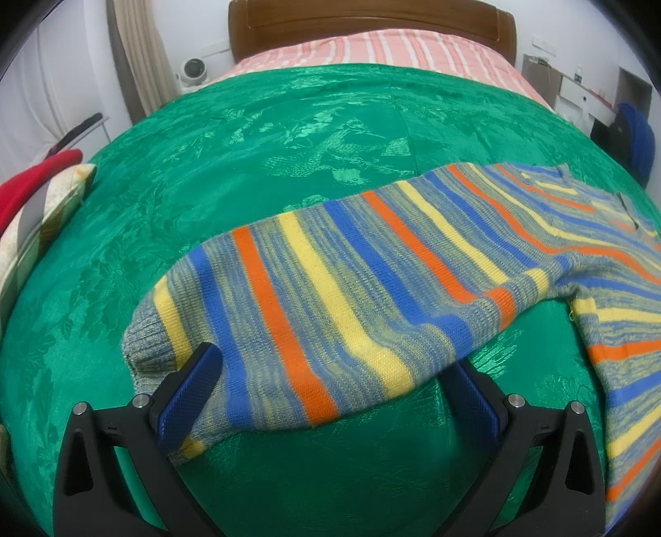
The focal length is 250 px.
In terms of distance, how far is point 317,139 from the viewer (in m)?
0.211

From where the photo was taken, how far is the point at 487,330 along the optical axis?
0.088 m

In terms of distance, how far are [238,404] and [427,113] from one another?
1.173 feet

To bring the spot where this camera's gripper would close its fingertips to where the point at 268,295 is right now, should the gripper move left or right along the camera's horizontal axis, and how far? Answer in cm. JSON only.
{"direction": "left", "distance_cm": 2.5}

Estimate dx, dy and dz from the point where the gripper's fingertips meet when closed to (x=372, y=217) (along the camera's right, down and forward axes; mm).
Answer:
(25, -65, 4)

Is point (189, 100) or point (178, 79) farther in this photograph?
point (178, 79)

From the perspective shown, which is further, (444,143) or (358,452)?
(444,143)

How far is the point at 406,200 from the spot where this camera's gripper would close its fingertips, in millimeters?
92

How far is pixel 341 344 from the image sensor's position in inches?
3.65

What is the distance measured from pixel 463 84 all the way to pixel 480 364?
77.1 centimetres

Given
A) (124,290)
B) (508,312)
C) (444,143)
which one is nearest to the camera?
(508,312)

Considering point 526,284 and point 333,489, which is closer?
point 333,489

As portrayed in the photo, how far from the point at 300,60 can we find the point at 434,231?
1231mm

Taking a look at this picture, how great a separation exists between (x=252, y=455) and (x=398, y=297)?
8.5 centimetres

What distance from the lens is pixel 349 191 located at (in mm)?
156

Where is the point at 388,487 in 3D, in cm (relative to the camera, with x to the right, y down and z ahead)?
(2.1, 7.2, 6.2)

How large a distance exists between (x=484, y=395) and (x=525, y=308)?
5.9 centimetres

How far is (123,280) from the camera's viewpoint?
0.122 meters

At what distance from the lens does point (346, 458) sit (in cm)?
7.0

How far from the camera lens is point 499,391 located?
0.064 metres

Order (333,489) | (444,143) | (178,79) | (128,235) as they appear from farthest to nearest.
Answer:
(178,79) > (444,143) > (128,235) > (333,489)

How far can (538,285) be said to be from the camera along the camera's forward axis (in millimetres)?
95

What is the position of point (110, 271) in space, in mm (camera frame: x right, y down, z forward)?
(-149, -1, 128)

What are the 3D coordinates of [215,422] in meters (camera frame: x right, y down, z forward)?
(-0.041, 0.055, 0.075)

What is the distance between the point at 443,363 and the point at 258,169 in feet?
0.583

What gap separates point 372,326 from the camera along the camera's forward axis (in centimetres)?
9.6

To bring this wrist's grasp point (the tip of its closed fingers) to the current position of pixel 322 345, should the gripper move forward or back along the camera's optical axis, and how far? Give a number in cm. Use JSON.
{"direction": "back", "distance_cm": 3.7}
